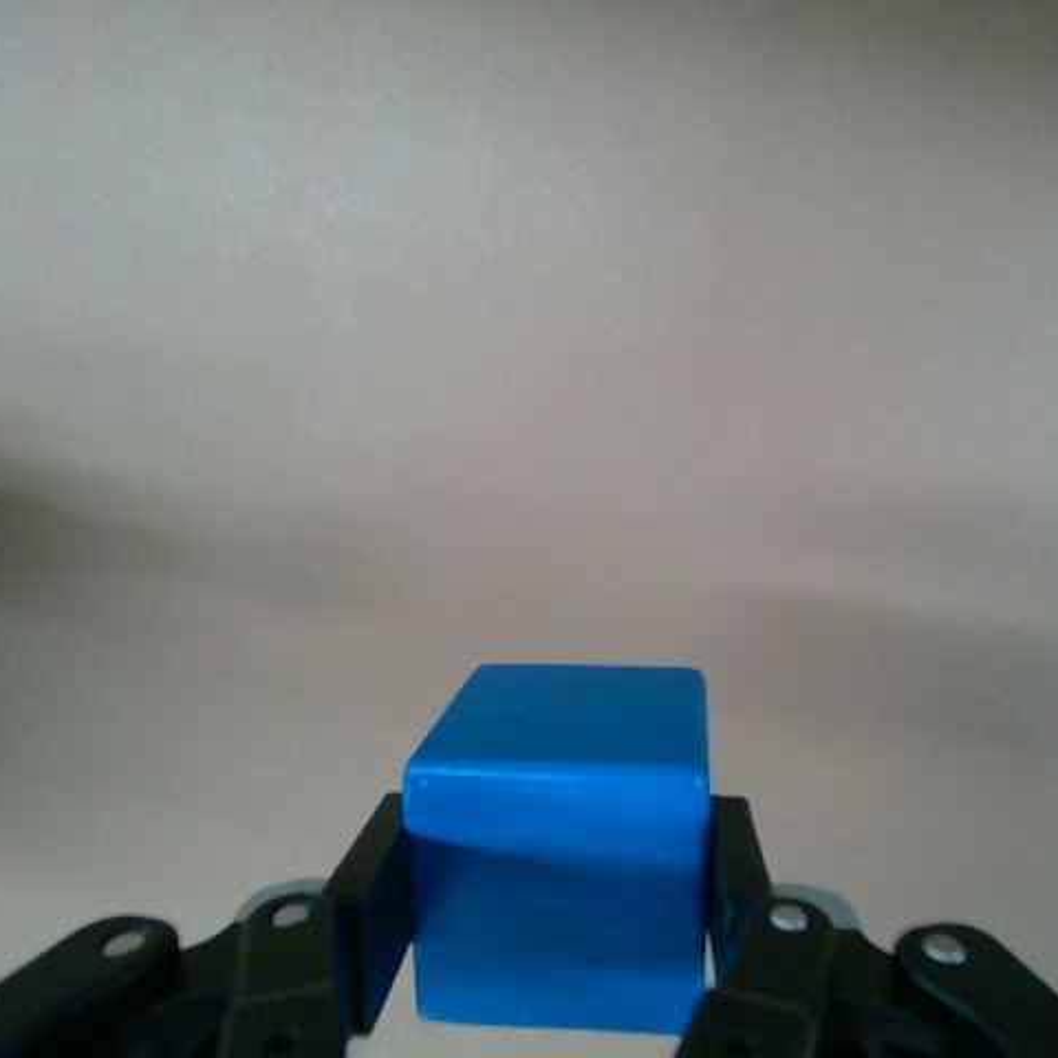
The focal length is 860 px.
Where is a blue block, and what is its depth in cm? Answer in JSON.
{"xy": [556, 792], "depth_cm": 13.1}
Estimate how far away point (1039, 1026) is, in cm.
9.3
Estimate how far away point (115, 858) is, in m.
0.52
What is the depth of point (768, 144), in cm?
39.6
